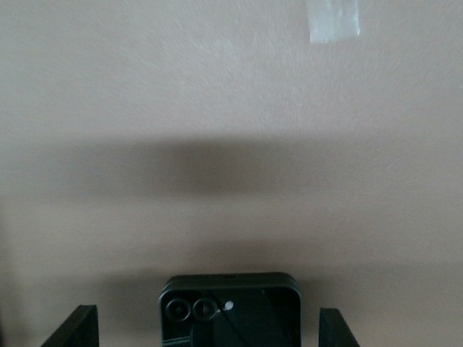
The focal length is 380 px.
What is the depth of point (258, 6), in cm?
17.3
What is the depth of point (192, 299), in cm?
18.3
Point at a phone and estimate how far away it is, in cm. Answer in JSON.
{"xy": [231, 330], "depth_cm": 18.5}
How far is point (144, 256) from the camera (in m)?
0.196
